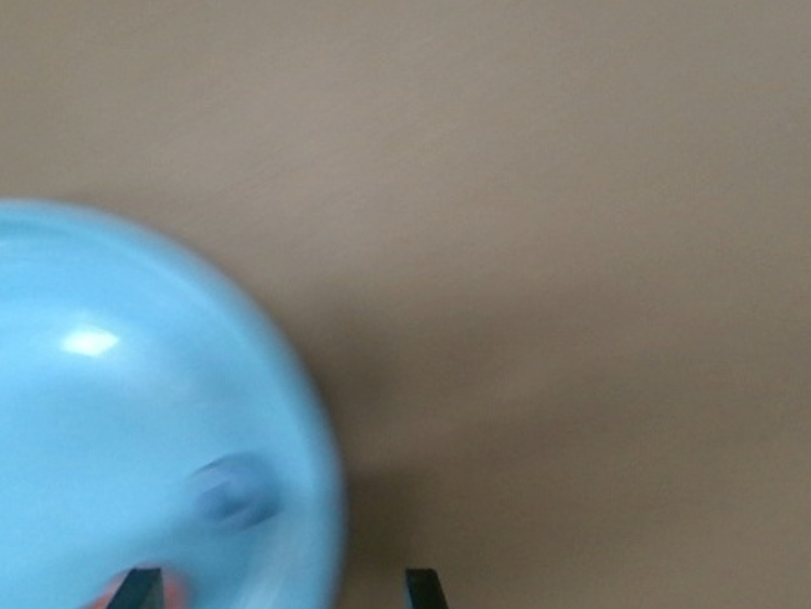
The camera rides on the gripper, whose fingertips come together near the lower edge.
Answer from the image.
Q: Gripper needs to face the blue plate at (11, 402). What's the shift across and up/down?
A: 3.6 inches to the left and 1.4 inches up
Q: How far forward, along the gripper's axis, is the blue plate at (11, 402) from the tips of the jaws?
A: 2.7 inches
